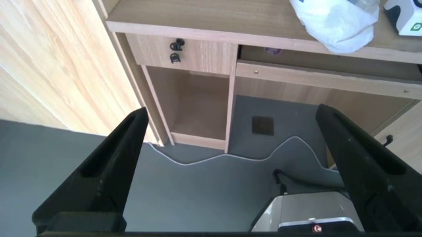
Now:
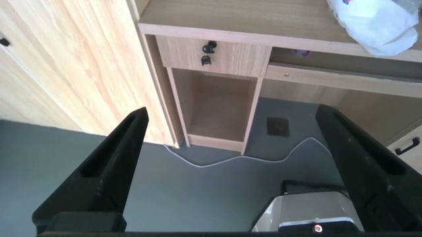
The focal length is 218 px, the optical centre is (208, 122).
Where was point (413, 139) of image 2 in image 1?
[387, 137]
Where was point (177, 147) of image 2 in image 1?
[162, 145]
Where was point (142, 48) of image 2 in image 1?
[114, 46]
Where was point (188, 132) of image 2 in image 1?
[171, 130]
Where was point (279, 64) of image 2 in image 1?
[248, 62]
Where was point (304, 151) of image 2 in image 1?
[288, 149]
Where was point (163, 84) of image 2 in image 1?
[140, 82]
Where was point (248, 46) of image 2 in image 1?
[214, 43]
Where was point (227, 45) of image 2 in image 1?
[195, 43]
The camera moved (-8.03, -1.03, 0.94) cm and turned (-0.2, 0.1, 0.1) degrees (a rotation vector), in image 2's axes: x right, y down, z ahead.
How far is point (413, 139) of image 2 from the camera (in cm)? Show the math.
Same point in image 1: (387, 137)
Lens distortion: small
Without the rotation = (387, 137) rotated by (0.2, -0.1, -0.1) degrees = (386, 136)
Parallax in x = 386 - 413 = -27 px
Pixels from centre = 386 - 208 = 178 px
Depth = (focal length × move right - pixels from centre × move ahead) / parallax = (218 × (-8.03) - 178 × 0.94) / (-27) = (-1750.54 - 167.32) / (-27) = -1917.86 / (-27) = 71.0 cm
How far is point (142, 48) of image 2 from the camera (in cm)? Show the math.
Same point in image 1: (114, 46)
Lens distortion: small
Without the rotation = (114, 46) rotated by (0.2, -0.1, -0.1) degrees = (113, 45)
Parallax in x = 113 - 142 = -29 px
Pixels from centre = 113 - 208 = -95 px
Depth = (focal length × move right - pixels from centre × move ahead) / parallax = (218 × (-8.03) - (-95) × 0.94) / (-29) = (-1750.54 - (-89.3)) / (-29) = -1661.24 / (-29) = 57.3 cm
